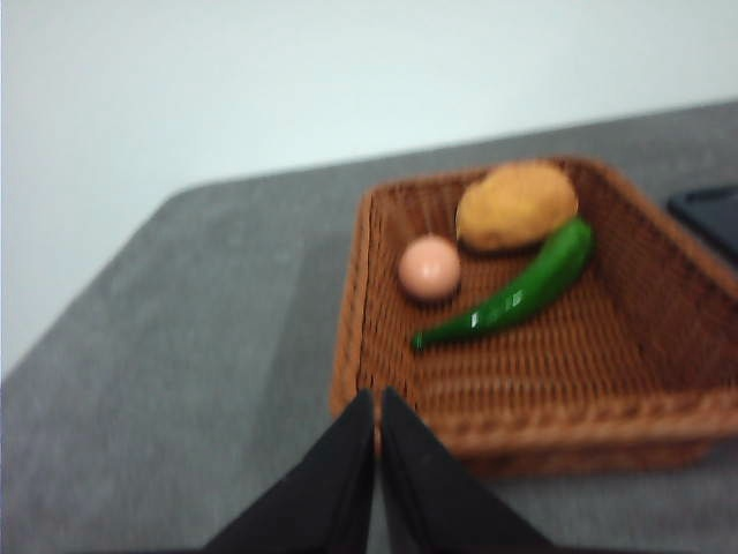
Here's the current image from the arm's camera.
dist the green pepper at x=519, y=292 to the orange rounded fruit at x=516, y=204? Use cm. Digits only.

7.7

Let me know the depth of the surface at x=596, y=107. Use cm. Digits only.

69.1

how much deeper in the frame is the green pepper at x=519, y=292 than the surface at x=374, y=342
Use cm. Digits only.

4.4

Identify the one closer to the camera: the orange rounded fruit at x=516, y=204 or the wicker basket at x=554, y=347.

wicker basket

